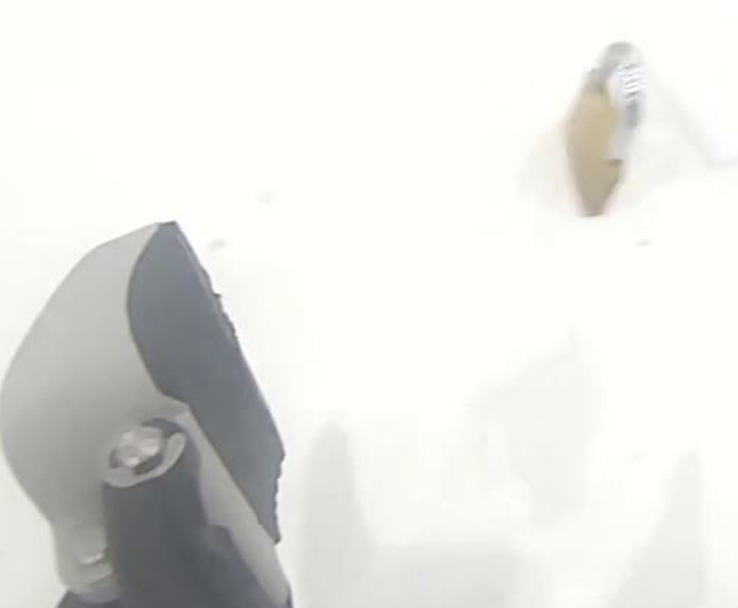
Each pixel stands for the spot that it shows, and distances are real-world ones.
I'd like to know the distance between the point at (604,541) and the point at (626,233). Round it. Say it as you would aloud. -> Eleven centimetres.
Is the point at (235,23) more in the foreground than the point at (604,541)? -> No.
The point at (737,460) is how far from the camera? Round it. Say it as you would aloud. -> Twenty-two centimetres.
Looking at this photo, what's the depth of the point at (626,233)? Round it. Say it as you would aloud. -> Twenty-five centimetres.
From the camera, how far is the point at (547,13)? Round it. Say it as you would aloud. -> Twenty-nine centimetres.
